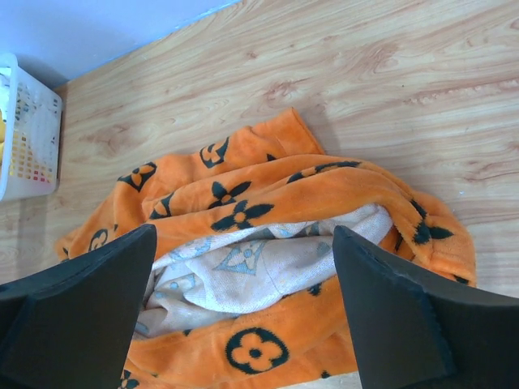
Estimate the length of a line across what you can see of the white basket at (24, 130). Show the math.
True size: about 21.1 cm
Opposite edges: (31, 76), (31, 196)
Size in the image = 196 - 76 = 120 px
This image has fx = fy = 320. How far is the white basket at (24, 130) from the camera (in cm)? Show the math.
Depth = focal length * true size / size in the image = 320 * 21.1 / 120 = 56.3 cm
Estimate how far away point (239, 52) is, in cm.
42.3
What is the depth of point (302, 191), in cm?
26.7
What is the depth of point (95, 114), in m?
0.562
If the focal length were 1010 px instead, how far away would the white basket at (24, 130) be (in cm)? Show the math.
Depth = focal length * true size / size in the image = 1010 * 21.1 / 120 = 177.6 cm
